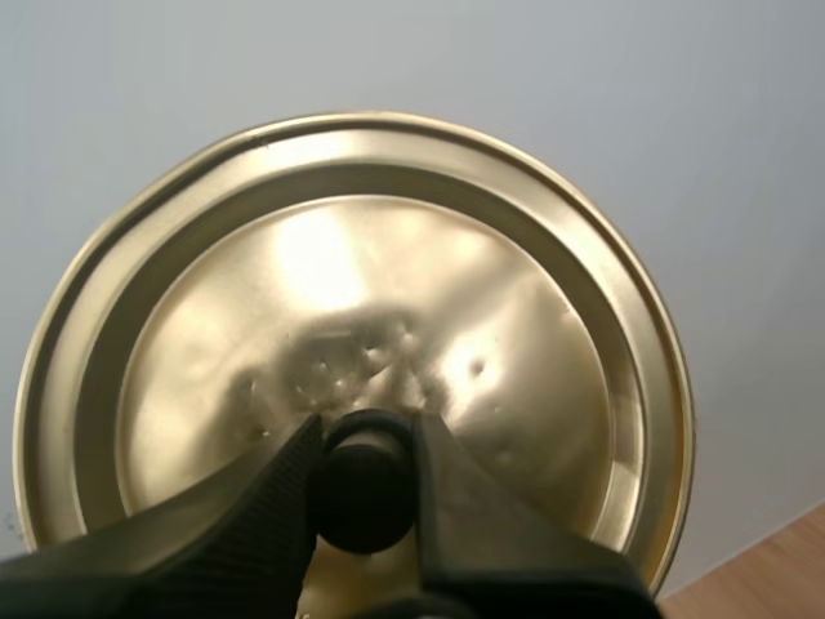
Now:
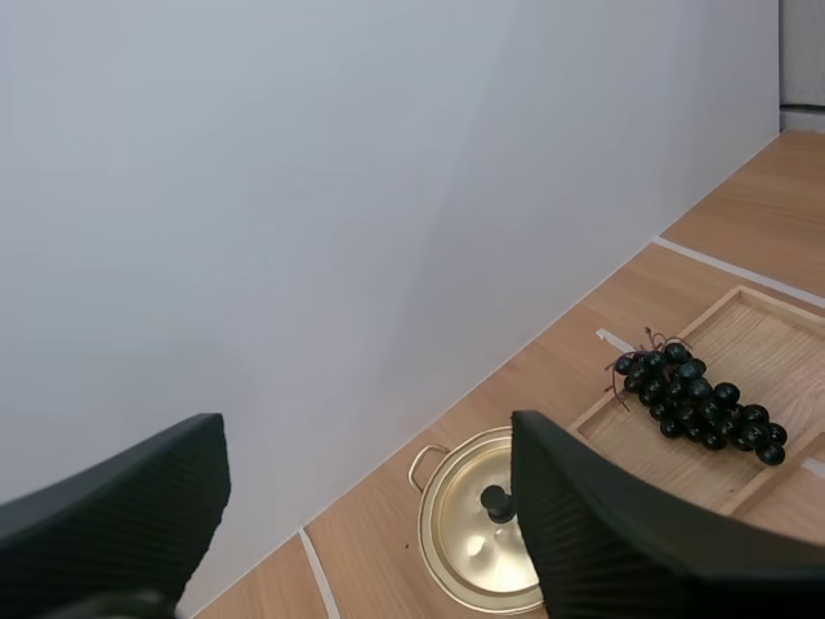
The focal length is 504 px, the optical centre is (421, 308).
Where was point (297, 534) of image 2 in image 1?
out of view
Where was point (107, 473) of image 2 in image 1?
on the gripper
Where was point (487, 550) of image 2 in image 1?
out of view
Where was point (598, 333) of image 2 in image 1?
out of view
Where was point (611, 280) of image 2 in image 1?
out of view
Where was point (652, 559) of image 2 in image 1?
on the gripper
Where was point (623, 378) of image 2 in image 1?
out of view
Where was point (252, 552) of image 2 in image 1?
out of view
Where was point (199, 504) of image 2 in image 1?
on the gripper
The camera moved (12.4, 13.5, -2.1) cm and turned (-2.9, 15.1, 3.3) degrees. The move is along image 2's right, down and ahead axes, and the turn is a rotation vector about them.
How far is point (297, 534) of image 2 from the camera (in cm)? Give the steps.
Match in image 1: out of view, so can't triangulate
Estimated depth ~ 62.8 cm
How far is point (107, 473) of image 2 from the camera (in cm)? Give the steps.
Match in image 1: it moves with the camera, so can't triangulate
Estimated depth ~ 7.9 cm
